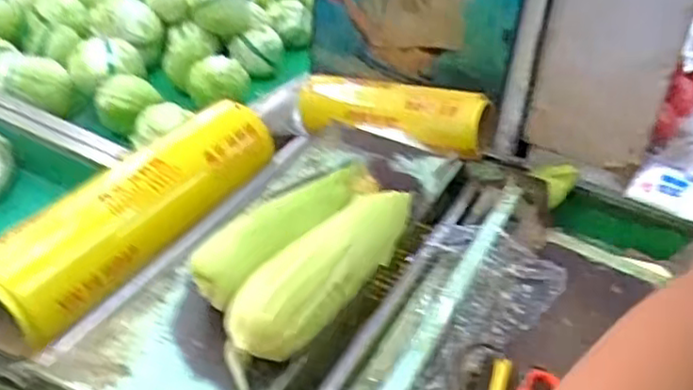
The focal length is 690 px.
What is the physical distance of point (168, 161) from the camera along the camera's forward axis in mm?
720

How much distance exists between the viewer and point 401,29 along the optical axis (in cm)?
111.3

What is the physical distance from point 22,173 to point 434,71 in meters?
0.703

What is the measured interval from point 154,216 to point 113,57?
691mm

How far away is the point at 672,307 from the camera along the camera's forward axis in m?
0.350

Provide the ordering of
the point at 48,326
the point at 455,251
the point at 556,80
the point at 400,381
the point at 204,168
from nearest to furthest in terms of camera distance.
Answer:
the point at 400,381 < the point at 48,326 < the point at 455,251 < the point at 204,168 < the point at 556,80

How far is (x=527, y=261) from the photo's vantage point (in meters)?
0.699

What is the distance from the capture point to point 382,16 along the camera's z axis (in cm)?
111.1

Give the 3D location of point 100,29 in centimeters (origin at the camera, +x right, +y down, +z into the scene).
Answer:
(-50.7, -34.1, 143.1)

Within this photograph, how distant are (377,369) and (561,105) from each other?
27.08 inches

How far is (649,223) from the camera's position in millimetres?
1094

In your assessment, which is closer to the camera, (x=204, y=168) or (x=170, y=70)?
(x=204, y=168)

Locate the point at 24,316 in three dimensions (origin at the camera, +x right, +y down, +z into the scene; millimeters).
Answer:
(-267, 100, 585)

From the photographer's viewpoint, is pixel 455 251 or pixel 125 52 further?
pixel 125 52

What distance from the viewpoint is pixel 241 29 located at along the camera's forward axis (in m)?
1.444

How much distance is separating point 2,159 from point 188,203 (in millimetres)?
557

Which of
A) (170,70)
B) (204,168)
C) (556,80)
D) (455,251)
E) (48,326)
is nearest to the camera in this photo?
(48,326)

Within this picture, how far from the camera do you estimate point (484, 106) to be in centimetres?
104.3

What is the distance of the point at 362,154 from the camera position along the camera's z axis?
0.812 m

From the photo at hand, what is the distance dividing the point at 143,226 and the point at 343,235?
21.1cm

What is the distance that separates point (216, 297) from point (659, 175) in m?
0.819

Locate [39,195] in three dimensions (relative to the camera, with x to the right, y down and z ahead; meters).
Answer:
(-0.496, 0.000, 1.131)

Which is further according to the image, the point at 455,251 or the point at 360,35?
the point at 360,35
